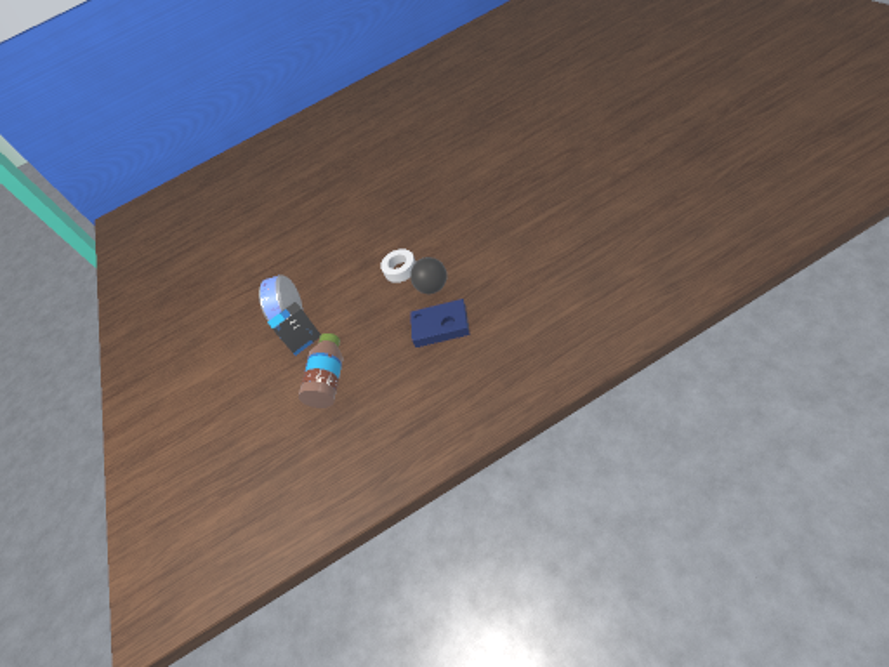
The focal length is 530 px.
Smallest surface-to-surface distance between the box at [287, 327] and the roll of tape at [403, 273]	5.6 in
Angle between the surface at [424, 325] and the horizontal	2°
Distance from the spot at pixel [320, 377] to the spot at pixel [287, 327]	4.5 in
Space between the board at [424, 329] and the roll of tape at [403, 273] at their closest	3.4 in
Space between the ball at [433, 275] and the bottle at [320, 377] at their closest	5.4 in
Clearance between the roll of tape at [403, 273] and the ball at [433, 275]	1.0 in
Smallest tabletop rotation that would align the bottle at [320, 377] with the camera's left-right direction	87°
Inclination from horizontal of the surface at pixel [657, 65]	0°
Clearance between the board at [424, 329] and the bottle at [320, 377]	4.2 in
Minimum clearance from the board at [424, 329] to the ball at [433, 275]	1.1 in
